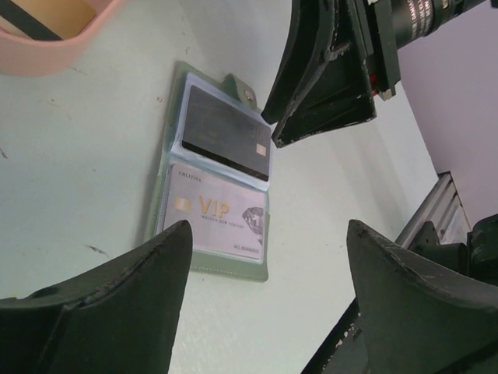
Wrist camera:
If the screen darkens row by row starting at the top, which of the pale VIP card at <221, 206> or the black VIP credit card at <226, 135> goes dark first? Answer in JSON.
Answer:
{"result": "the black VIP credit card"}
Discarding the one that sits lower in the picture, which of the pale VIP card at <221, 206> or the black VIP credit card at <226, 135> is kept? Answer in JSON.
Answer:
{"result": "the black VIP credit card"}
